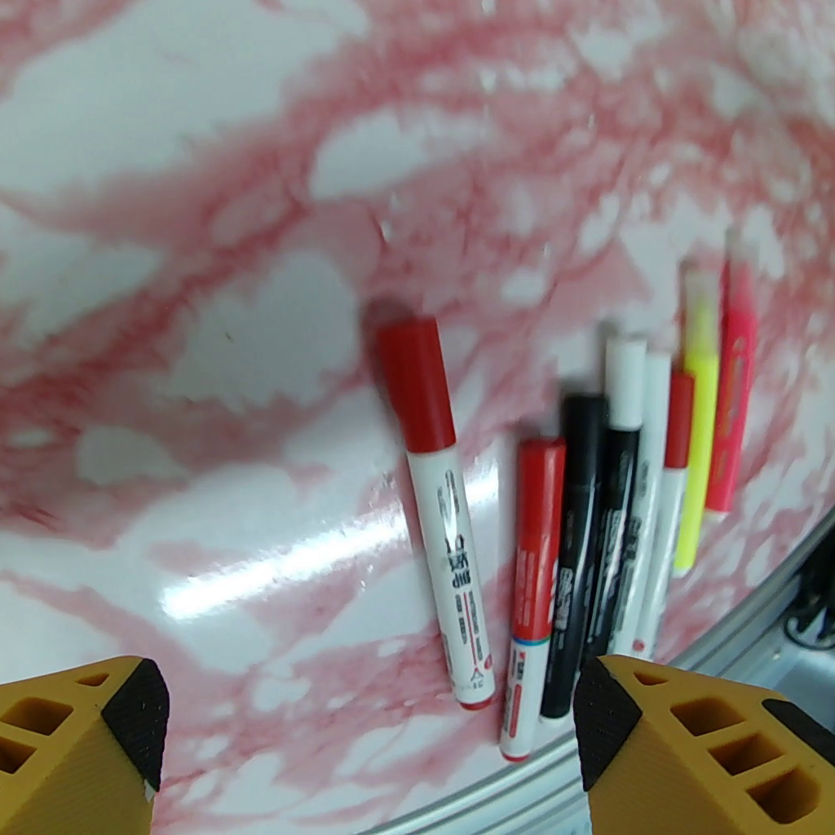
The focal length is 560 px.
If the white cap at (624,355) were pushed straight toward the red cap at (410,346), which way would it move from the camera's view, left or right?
left
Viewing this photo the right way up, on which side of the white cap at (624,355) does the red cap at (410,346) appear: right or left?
left
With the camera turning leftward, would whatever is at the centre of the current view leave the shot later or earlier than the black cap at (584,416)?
later
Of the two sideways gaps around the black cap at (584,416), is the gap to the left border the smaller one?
no
